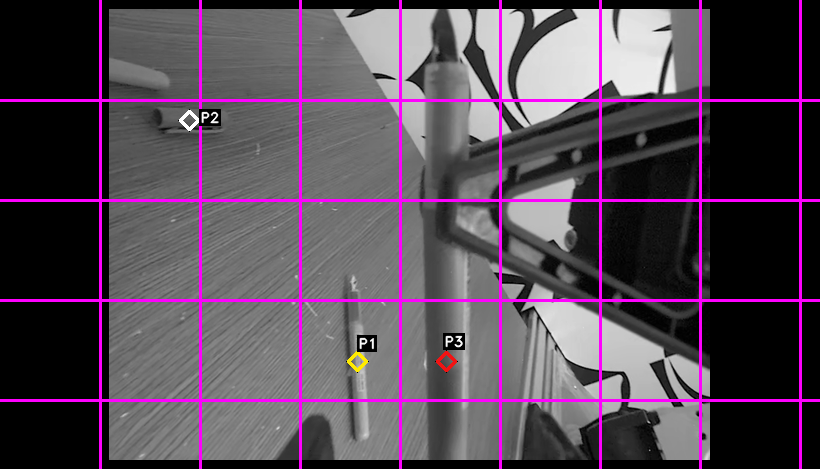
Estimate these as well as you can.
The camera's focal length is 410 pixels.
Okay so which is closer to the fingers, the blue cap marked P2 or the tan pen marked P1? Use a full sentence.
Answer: When the blue cap marked P2 and the tan pen marked P1 are compared by distance to the fingertips, the closer is the tan pen.
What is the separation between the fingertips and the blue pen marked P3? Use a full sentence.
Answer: Distance from the claw tips to the blue pen marked P3 is estimated at 1.9 cm.
